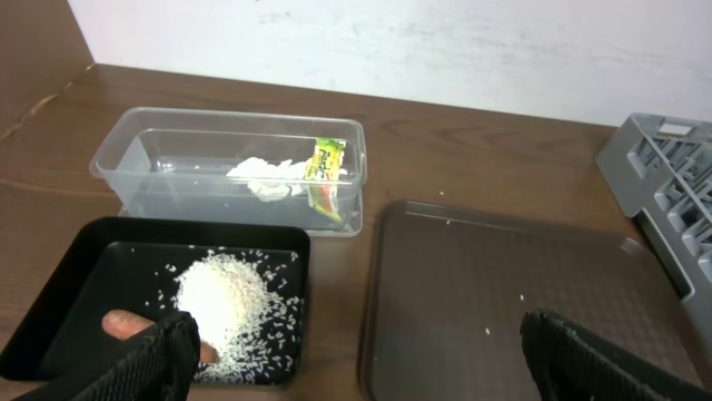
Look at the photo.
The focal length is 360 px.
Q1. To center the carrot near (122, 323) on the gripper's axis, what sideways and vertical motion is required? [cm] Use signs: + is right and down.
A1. [-24.9, 21.0]

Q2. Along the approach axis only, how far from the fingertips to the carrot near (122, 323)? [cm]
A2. 21.1

